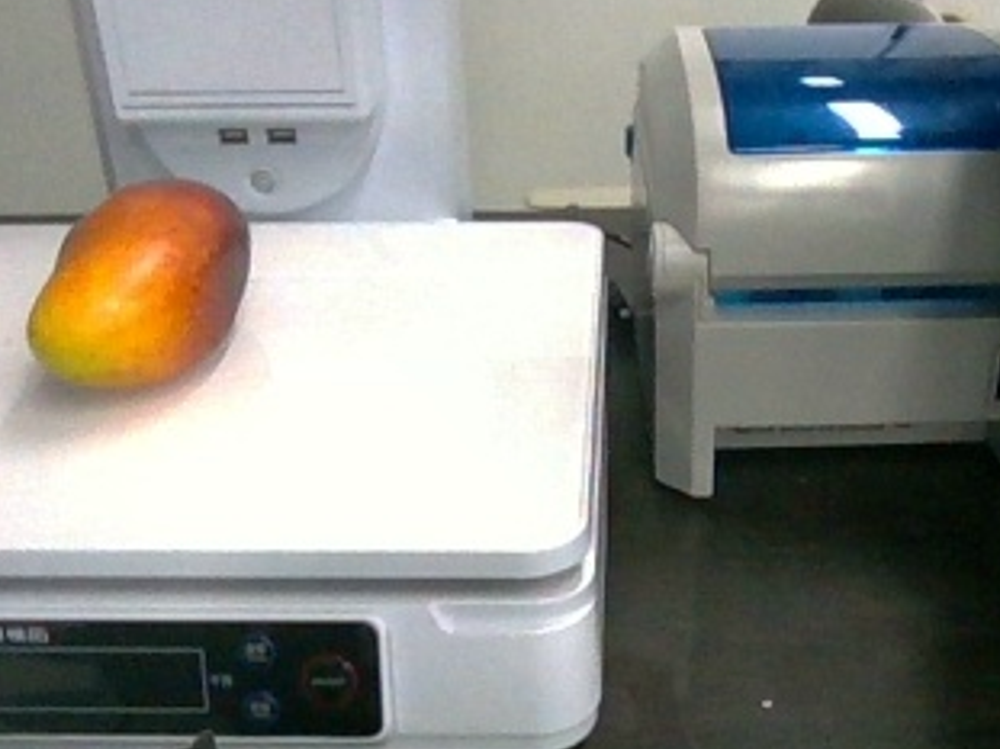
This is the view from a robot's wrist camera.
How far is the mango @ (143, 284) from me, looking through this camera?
42.9 cm
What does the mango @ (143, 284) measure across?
6.2 cm
